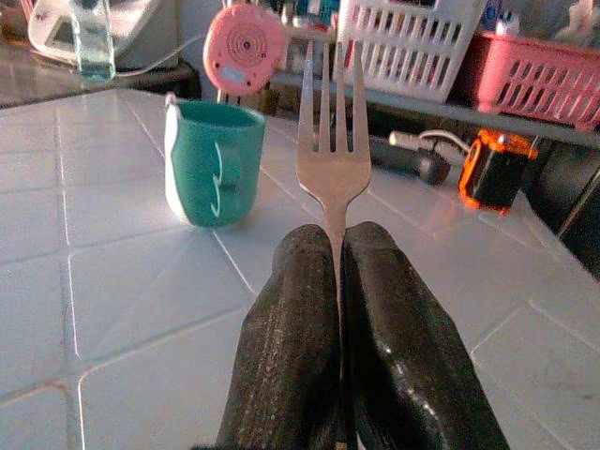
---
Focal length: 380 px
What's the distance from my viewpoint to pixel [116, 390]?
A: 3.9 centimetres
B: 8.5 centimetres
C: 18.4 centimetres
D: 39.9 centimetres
C: 18.4 centimetres
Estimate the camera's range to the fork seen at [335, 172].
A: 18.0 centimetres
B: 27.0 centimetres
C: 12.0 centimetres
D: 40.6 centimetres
C: 12.0 centimetres
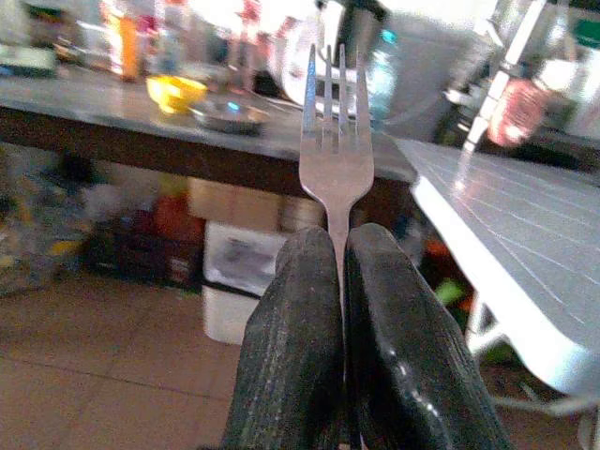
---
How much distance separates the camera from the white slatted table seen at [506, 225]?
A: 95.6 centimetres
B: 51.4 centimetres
B: 51.4 centimetres
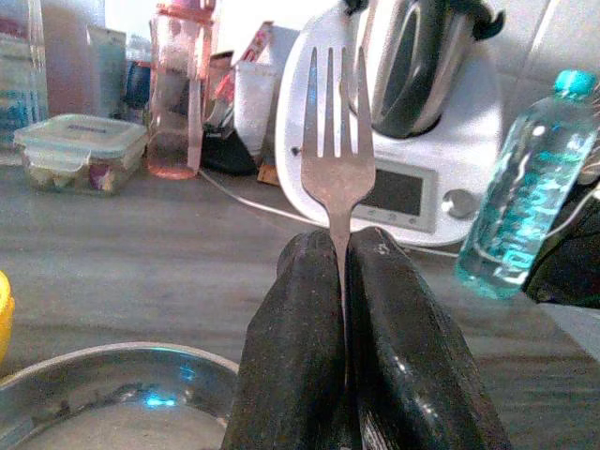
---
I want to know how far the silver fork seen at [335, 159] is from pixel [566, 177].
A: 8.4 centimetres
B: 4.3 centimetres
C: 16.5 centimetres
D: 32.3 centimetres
D: 32.3 centimetres
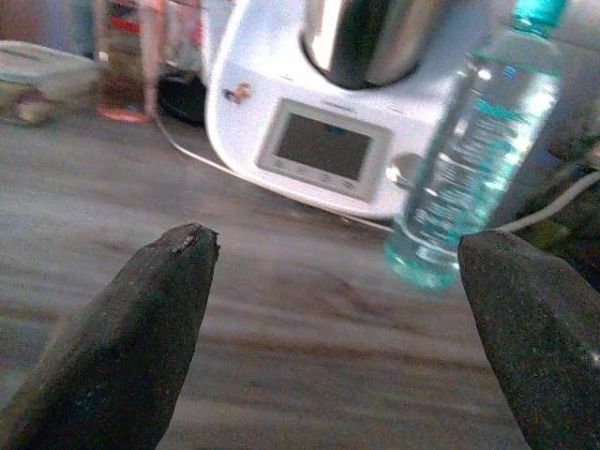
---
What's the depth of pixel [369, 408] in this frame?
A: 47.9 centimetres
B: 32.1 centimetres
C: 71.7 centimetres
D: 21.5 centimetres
D: 21.5 centimetres
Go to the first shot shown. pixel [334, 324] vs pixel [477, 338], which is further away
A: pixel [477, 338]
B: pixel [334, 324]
A: pixel [477, 338]
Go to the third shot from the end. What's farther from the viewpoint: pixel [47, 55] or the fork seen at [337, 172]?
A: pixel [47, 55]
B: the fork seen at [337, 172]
A: pixel [47, 55]
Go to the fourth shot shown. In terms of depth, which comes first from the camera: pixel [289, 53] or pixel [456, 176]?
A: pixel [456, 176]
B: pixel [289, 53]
A: pixel [456, 176]
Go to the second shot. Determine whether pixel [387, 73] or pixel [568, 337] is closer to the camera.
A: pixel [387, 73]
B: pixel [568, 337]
B: pixel [568, 337]
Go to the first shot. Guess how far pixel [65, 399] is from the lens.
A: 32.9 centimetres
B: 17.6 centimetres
B: 17.6 centimetres
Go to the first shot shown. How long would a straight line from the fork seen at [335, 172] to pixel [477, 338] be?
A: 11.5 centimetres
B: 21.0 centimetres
B: 21.0 centimetres
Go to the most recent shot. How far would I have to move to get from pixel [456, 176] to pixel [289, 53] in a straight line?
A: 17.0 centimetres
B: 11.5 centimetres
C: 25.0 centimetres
C: 25.0 centimetres
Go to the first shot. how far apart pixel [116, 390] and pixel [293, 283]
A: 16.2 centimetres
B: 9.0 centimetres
A: 16.2 centimetres
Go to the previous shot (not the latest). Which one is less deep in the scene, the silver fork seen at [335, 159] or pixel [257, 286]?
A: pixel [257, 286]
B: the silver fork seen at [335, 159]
B: the silver fork seen at [335, 159]
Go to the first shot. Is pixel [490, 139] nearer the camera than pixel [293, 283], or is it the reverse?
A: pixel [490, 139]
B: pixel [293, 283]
B: pixel [293, 283]
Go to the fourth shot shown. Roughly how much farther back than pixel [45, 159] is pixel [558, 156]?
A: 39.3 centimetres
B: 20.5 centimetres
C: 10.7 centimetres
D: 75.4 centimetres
B: 20.5 centimetres
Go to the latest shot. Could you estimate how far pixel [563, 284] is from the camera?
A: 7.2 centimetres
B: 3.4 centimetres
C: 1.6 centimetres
A: 7.2 centimetres
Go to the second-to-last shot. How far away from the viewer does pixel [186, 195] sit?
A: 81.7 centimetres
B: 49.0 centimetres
B: 49.0 centimetres
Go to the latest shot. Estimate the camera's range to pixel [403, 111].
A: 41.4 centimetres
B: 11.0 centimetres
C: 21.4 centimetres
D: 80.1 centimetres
A: 41.4 centimetres
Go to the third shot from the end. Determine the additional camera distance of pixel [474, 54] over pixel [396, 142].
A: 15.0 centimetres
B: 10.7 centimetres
A: 15.0 centimetres
